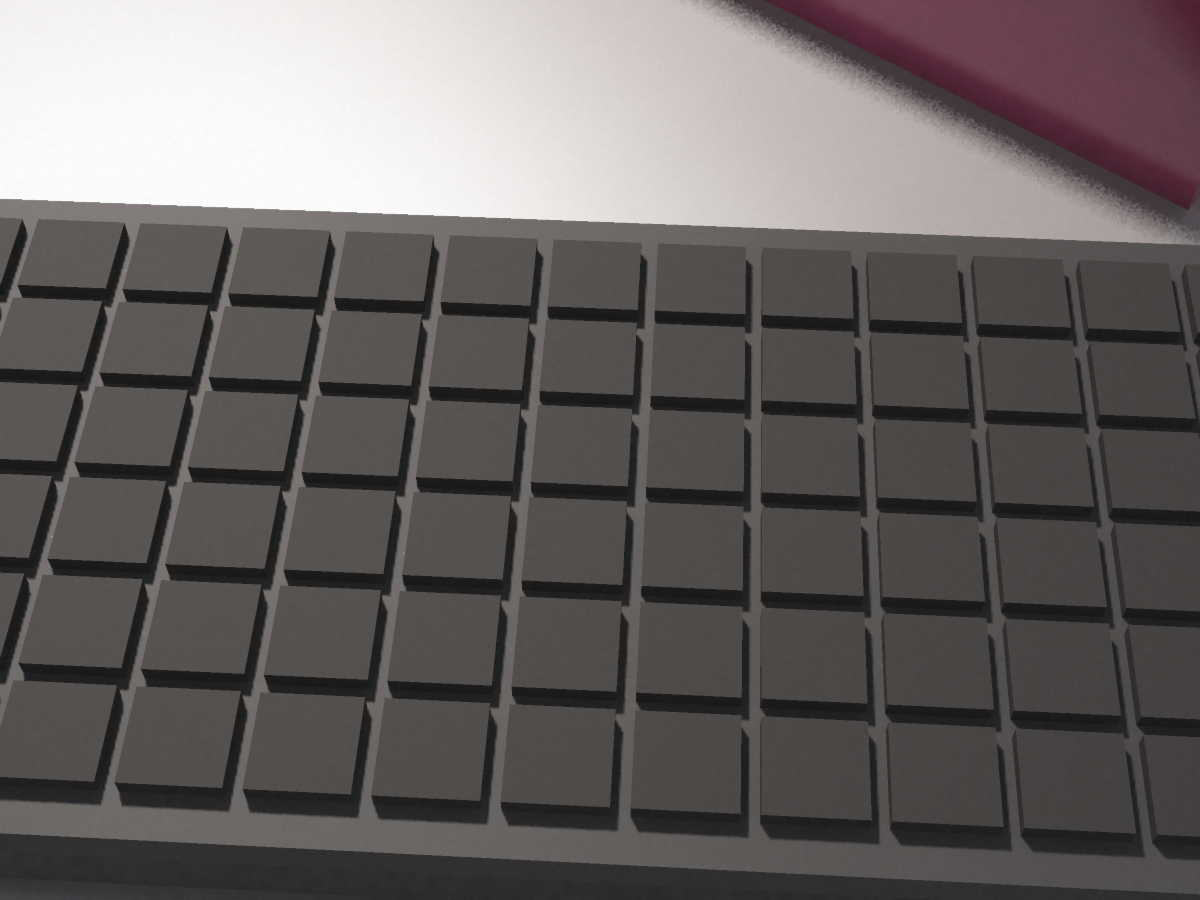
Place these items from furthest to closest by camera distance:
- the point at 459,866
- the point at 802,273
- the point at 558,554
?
the point at 802,273 → the point at 558,554 → the point at 459,866

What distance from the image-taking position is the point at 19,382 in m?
0.312

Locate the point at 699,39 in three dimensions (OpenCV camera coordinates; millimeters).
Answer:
(21, -88, 384)

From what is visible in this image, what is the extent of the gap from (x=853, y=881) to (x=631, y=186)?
0.509 feet

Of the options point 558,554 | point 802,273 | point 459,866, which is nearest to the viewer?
point 459,866

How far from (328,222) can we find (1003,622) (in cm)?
14.3

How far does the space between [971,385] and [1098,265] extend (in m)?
0.036

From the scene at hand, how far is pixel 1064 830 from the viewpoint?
0.260 meters

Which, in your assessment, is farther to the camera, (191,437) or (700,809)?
(191,437)

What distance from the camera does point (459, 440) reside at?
30.1 centimetres

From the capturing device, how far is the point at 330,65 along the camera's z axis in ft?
1.246

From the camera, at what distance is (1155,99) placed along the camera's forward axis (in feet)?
1.121

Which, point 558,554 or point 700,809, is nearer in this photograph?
point 700,809

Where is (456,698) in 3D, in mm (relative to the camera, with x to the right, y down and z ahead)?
(-22, 38, 276)

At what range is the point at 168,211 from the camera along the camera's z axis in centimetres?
33.6

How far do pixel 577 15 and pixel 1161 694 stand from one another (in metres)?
0.197

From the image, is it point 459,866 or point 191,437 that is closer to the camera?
point 459,866

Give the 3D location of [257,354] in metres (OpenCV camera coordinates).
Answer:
(-0.059, -0.017, 0.312)

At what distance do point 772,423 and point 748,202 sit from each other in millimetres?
69

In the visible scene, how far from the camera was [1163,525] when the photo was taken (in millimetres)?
291

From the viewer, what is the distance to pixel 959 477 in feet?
0.972

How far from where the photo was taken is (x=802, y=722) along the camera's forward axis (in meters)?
0.270
